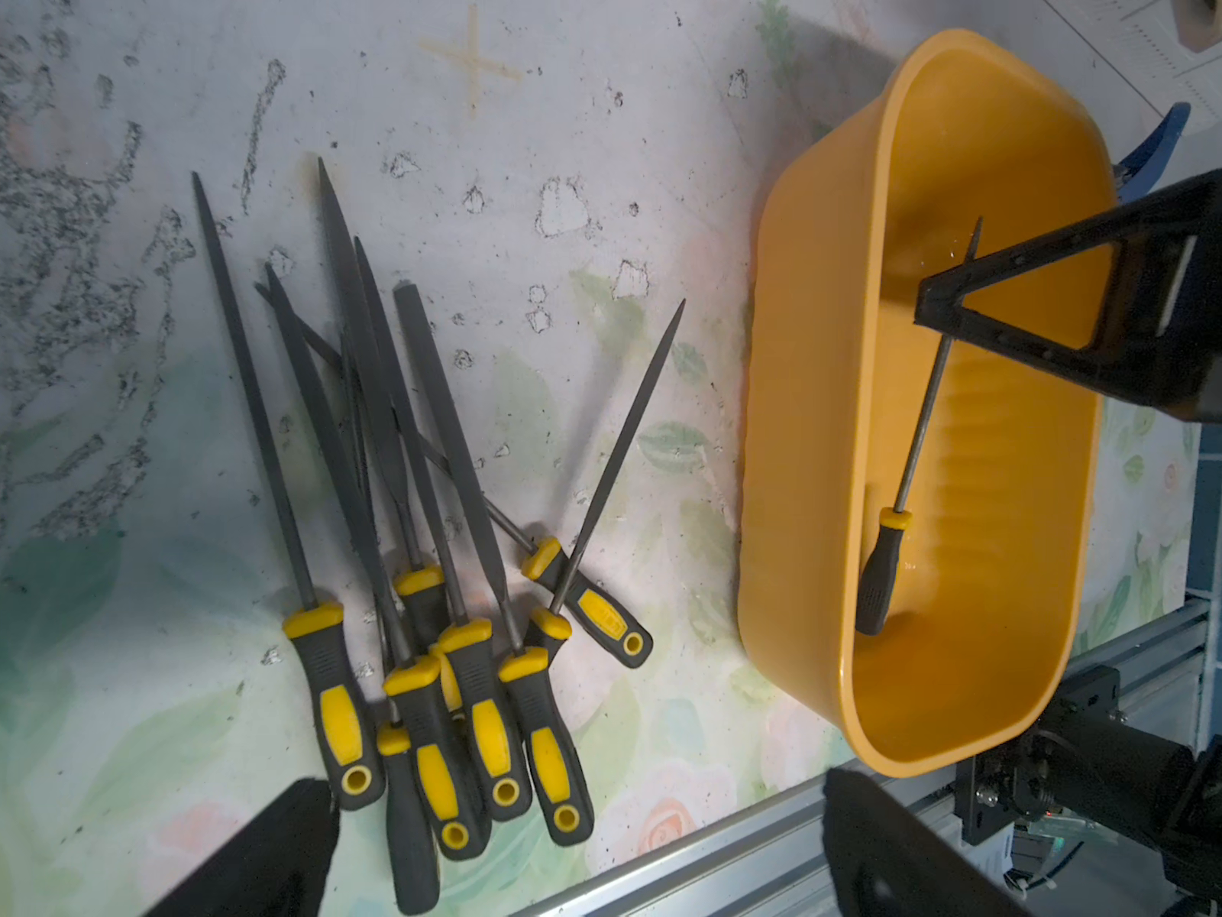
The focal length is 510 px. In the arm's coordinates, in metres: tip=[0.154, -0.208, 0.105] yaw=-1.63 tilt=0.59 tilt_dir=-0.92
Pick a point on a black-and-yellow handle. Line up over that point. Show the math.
Black-and-yellow handle: pixel (315, 628)
Going straight down, the gripper lands at: (473, 631)
Error right in the picture ≈ -0.044 m
Error up in the picture ≈ 0.004 m
Picture right, in the arm's axes = (cos(yaw), sin(yaw)) = (cos(-1.63), sin(-1.63)) = (-0.059, -0.998)
Picture up, in the arm's axes = (-sin(yaw), cos(yaw)) = (0.998, -0.059)
Move = error right × picture right + error up × picture up = -0.044 × (-0.059, -0.998) + 0.004 × (0.998, -0.059) = (0.007, 0.044) m
Goal = tip + move = (0.154, -0.208) + (0.007, 0.044) = (0.161, -0.164) m
Distance to move = √(0.007² + 0.044²) = 0.045 m
Lined up before the move (within 0.02 m)? 0.045 ≥ 0.02, so no
